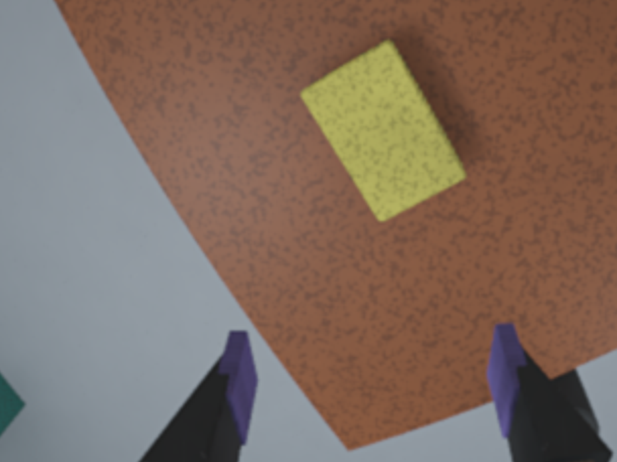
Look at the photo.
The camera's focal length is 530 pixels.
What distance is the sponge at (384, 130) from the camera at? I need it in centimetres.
35.6 centimetres
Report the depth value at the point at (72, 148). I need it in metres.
1.184 metres
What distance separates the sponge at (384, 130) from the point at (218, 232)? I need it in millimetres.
172 millimetres
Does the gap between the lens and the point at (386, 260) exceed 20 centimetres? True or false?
true
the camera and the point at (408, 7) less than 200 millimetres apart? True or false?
false
